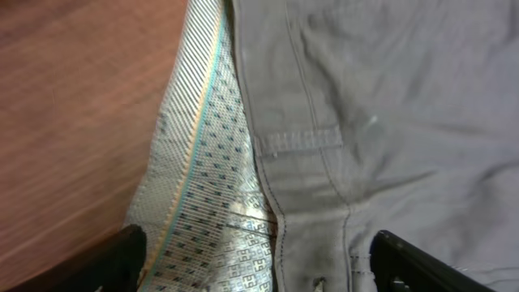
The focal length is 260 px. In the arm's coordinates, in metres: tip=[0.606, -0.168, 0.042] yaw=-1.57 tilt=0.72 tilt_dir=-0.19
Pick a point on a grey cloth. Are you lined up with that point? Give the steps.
Grey cloth: pixel (379, 78)
Where the gripper would land if lowered straight down: (244, 231)
Gap right in the picture ≈ 0.089 m
Gap up in the picture ≈ 0.098 m
Picture right, in the arm's axes = (cos(yaw), sin(yaw)) = (cos(-1.57), sin(-1.57)) = (0.001, -1.000)
Picture up, in the arm's axes = (-sin(yaw), cos(yaw)) = (1.000, 0.001)
Move = gap right · picture right + gap up · picture up = 0.089 · (0.001, -1.000) + 0.098 · (1.000, 0.001) = (0.098, -0.089) m
Target = tip + move = (0.606, -0.168) + (0.098, -0.089) = (0.704, -0.257) m
Distance to move = √(0.098² + (-0.089)²) = 0.132 m
Lined up (within 0.02 m)? 0.132 ≥ 0.02, so no
